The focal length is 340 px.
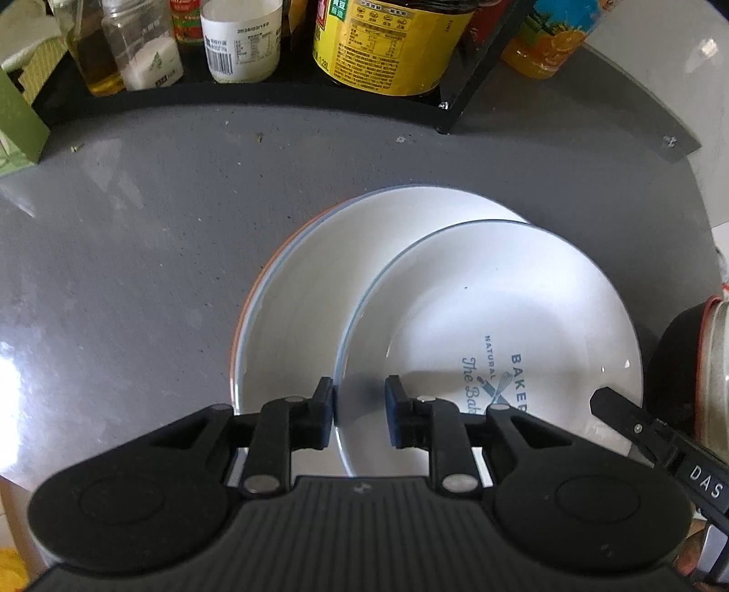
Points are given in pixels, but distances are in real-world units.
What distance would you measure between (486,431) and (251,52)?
9.38 inches

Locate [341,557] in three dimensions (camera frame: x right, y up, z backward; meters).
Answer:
(-0.003, -0.039, -0.042)

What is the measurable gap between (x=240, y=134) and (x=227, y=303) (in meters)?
0.115

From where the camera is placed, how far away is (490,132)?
0.784 ft

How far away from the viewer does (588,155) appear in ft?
0.871

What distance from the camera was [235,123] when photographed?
19.7 centimetres

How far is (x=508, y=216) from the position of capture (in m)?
0.165

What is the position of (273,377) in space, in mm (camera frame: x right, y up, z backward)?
(-37, -31, -139)

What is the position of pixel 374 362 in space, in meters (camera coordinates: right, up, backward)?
(0.006, -0.026, -0.152)

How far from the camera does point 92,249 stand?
164 millimetres

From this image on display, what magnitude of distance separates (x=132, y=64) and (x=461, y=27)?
0.213 m

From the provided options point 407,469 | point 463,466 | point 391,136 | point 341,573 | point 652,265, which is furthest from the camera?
point 652,265

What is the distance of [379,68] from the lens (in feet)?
0.553

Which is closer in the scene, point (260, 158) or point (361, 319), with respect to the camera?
point (361, 319)

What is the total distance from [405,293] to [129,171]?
7.75 inches

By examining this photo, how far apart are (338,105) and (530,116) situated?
18.6 cm

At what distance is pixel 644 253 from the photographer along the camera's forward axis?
0.261 meters

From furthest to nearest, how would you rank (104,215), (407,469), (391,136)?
(391,136) → (104,215) → (407,469)

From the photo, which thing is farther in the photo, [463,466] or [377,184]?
[377,184]

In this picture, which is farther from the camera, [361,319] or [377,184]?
[377,184]

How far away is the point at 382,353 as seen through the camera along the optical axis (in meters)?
0.154

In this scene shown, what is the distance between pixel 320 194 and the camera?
0.199 meters

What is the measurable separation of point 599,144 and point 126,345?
461mm
